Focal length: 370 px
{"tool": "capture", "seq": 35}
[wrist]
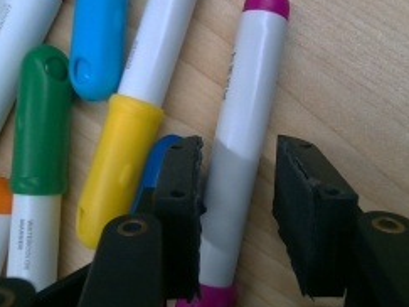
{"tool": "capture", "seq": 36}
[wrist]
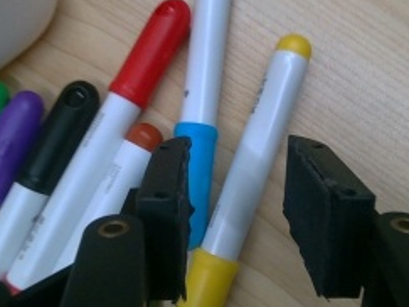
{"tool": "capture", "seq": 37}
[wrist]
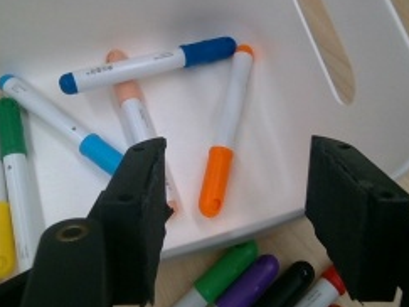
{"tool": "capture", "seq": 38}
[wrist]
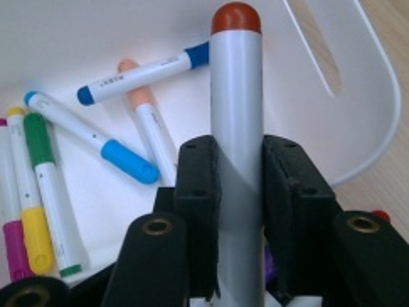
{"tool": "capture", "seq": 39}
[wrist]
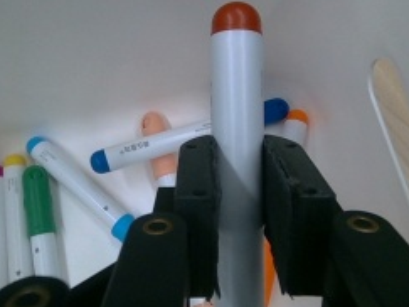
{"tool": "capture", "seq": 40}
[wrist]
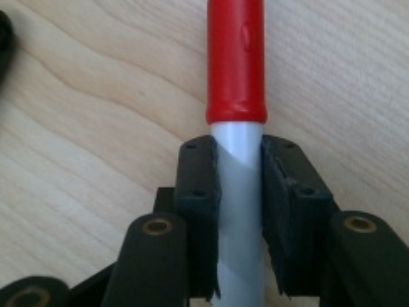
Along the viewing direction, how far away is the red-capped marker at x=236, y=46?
In this image, the depth of the red-capped marker at x=236, y=46 is roughly 8.5 cm.
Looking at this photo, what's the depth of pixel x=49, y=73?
The z-distance from the camera to pixel x=49, y=73 is 11.9 cm.
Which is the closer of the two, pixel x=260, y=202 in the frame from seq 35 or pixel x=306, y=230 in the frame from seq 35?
Between pixel x=306, y=230 in the frame from seq 35 and pixel x=260, y=202 in the frame from seq 35, the nearer to the camera turns out to be pixel x=306, y=230 in the frame from seq 35.
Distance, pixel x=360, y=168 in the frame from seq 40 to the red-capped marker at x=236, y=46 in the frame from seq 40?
The real-world distance between pixel x=360, y=168 in the frame from seq 40 and the red-capped marker at x=236, y=46 in the frame from seq 40 is approximately 5.9 cm.
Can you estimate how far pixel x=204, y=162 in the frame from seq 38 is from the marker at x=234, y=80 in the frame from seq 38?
The vector from the marker at x=234, y=80 in the frame from seq 38 to pixel x=204, y=162 in the frame from seq 38 has a length of 2.4 cm.
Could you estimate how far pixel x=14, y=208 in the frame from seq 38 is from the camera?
Pixel x=14, y=208 in the frame from seq 38 sits 26.9 cm from the camera.
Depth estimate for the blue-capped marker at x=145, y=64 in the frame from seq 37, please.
The blue-capped marker at x=145, y=64 in the frame from seq 37 appears at a camera distance of 26.5 cm.
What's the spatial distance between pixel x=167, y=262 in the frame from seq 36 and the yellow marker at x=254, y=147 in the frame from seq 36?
The distance separating pixel x=167, y=262 in the frame from seq 36 and the yellow marker at x=254, y=147 in the frame from seq 36 is roughly 7.0 cm.
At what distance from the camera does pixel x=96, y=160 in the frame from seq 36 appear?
The camera sees pixel x=96, y=160 in the frame from seq 36 at a depth of 14.0 cm.
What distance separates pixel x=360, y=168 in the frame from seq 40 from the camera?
Pixel x=360, y=168 in the frame from seq 40 lies at roughly 11.4 cm from the camera.
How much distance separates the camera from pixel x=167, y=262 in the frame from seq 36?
The distance from the camera to pixel x=167, y=262 in the frame from seq 36 is 7.5 cm.
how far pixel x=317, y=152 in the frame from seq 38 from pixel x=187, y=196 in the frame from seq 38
A straight line from pixel x=317, y=152 in the frame from seq 38 to pixel x=187, y=196 in the frame from seq 38 would be 16.7 cm long.
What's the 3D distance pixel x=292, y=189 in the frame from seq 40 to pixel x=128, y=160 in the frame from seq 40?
The distance from pixel x=292, y=189 in the frame from seq 40 to pixel x=128, y=160 in the frame from seq 40 is 6.2 cm.
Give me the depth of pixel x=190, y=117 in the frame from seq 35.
The z-distance from the camera to pixel x=190, y=117 in the frame from seq 35 is 12.1 cm.
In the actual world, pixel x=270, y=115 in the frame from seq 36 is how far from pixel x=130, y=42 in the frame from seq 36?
The Euclidean distance from pixel x=270, y=115 in the frame from seq 36 to pixel x=130, y=42 in the frame from seq 36 measures 7.0 cm.
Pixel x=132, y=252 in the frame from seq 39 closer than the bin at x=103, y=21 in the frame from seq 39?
yep
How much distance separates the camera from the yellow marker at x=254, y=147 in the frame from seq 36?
Relative to the camera, the yellow marker at x=254, y=147 in the frame from seq 36 sits at a depth of 13.5 cm.
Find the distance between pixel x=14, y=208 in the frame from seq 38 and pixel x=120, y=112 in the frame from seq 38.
The segment joining pixel x=14, y=208 in the frame from seq 38 and pixel x=120, y=112 in the frame from seq 38 has a length of 10.6 cm.
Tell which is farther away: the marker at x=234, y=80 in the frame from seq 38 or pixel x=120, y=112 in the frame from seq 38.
Between the marker at x=234, y=80 in the frame from seq 38 and pixel x=120, y=112 in the frame from seq 38, the greater distance from the camera belongs to pixel x=120, y=112 in the frame from seq 38.
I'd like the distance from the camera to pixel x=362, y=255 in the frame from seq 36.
Pixel x=362, y=255 in the frame from seq 36 lies at roughly 7.4 cm from the camera.
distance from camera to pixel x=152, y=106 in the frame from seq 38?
Pixel x=152, y=106 in the frame from seq 38 sits 29.0 cm from the camera.
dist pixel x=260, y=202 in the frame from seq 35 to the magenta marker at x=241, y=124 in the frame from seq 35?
The magenta marker at x=241, y=124 in the frame from seq 35 lies at a distance from pixel x=260, y=202 in the frame from seq 35 of about 2.8 cm.
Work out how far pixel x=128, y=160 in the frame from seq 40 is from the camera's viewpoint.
Measured from the camera, pixel x=128, y=160 in the frame from seq 40 is 11.7 cm away.
